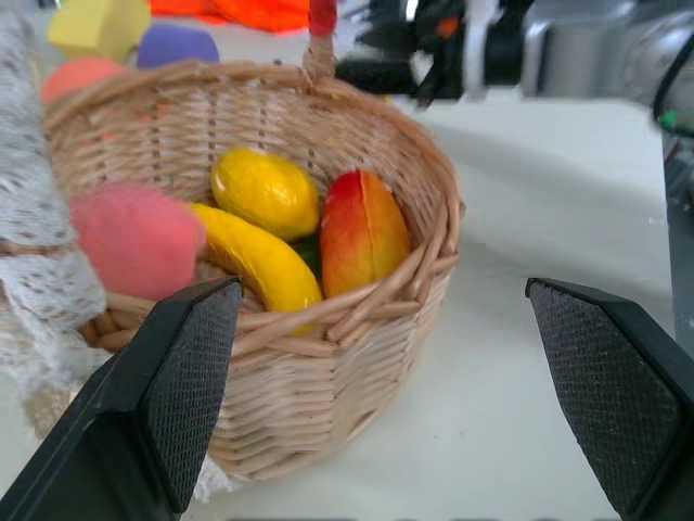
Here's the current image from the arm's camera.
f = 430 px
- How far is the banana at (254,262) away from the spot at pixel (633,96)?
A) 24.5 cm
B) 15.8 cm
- A) 24.5 cm
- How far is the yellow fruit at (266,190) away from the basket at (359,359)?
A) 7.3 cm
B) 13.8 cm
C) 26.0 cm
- B) 13.8 cm
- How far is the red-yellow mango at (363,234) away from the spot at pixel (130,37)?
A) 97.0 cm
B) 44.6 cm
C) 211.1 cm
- B) 44.6 cm
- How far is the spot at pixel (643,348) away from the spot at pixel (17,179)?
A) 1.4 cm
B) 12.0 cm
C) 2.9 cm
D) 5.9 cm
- B) 12.0 cm
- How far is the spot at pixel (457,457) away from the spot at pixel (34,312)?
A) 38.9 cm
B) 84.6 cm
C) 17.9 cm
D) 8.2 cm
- C) 17.9 cm
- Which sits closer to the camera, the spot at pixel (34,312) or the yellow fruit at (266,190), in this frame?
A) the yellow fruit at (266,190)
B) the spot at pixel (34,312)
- B) the spot at pixel (34,312)
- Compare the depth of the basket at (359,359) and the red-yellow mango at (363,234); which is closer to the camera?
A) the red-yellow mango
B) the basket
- B) the basket
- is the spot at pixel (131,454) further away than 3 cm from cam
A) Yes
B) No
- A) Yes
